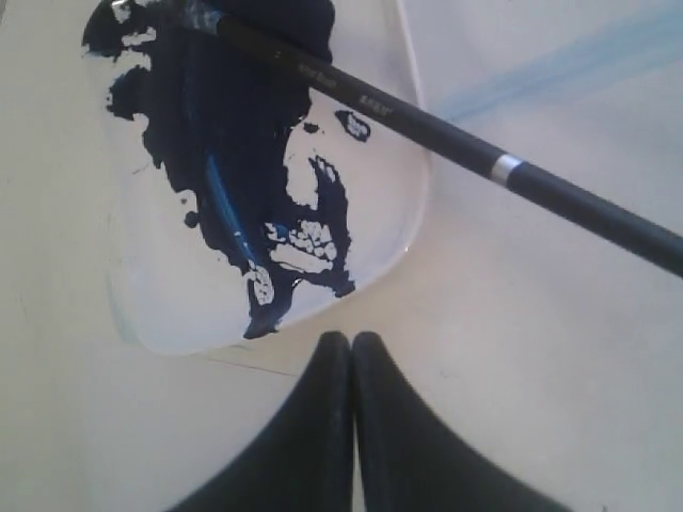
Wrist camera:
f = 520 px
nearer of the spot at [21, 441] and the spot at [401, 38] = spot at [401, 38]
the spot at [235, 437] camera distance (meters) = 0.310
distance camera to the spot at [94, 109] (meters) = 0.418
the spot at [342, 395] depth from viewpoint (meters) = 0.092
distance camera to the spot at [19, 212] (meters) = 0.537
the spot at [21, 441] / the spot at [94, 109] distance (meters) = 0.373
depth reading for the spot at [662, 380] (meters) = 0.162
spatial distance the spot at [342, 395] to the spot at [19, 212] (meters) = 0.552
